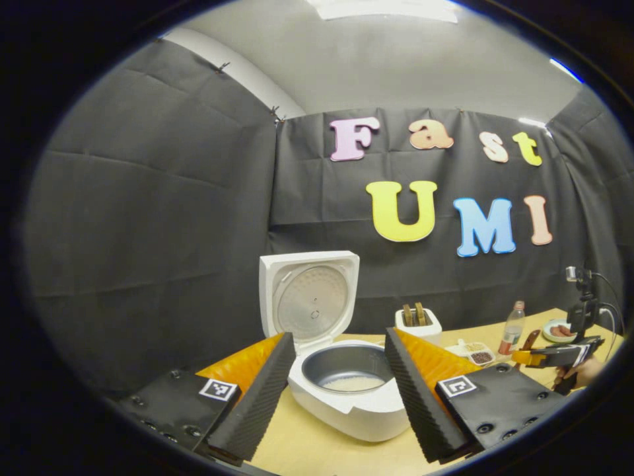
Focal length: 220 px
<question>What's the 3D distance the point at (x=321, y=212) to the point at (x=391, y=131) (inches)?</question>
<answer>27.2 inches</answer>
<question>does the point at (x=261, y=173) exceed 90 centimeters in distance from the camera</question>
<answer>yes</answer>
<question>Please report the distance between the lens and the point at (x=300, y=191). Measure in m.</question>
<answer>1.120 meters</answer>
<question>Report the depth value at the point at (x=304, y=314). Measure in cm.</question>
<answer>45.2 centimeters</answer>
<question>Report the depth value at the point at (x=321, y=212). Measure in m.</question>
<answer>1.064 meters</answer>
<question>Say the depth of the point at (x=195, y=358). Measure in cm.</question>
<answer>59.5 centimeters</answer>
